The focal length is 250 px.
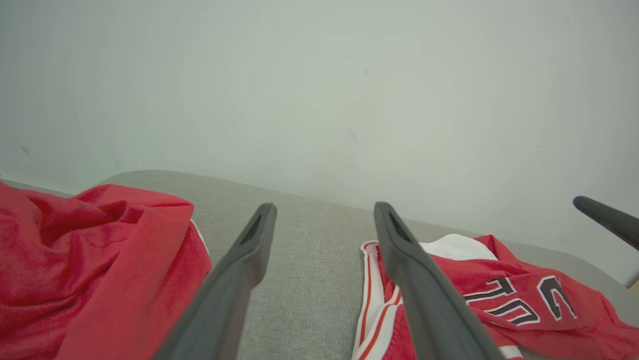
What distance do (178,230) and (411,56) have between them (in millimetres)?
601

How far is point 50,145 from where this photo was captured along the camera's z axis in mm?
618

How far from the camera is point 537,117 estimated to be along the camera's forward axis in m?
0.651

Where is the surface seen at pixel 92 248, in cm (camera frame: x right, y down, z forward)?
(-15.0, 4.6, 15.9)

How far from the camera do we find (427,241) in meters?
0.396

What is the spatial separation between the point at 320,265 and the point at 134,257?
0.177 m

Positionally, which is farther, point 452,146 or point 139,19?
point 452,146

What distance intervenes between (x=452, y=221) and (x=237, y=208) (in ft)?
2.319

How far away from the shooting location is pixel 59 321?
12.8cm

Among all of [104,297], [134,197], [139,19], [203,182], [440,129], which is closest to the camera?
[104,297]

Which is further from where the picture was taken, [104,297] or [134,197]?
[134,197]

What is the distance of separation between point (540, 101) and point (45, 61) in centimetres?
123.8

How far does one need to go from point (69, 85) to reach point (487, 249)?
0.919 metres

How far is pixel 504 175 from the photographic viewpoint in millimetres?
725

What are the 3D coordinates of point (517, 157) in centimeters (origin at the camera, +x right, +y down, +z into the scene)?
(57.1, -6.5, 70.0)

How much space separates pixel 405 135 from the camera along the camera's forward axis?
658 millimetres

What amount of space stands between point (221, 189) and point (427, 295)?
37.9 cm

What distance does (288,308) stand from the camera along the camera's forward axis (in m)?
0.220

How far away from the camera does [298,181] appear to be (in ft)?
2.303

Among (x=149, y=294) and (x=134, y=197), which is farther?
(x=134, y=197)

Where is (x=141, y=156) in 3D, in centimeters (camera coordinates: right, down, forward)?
(-47.2, -6.2, 64.5)

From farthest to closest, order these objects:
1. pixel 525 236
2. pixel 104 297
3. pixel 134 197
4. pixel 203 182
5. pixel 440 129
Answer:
pixel 525 236 → pixel 440 129 → pixel 203 182 → pixel 134 197 → pixel 104 297

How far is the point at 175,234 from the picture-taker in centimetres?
19.4
